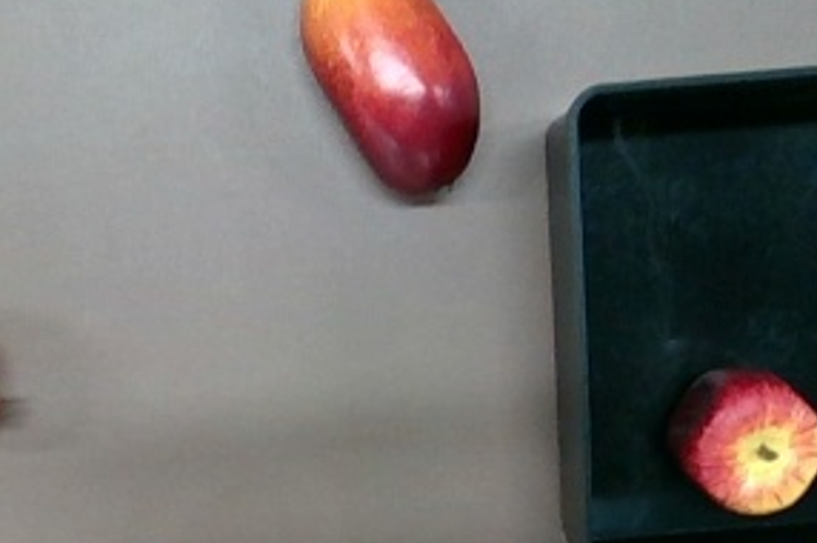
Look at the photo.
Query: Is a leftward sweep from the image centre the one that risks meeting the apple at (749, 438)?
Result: No.
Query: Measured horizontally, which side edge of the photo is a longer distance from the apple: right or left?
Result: Left.
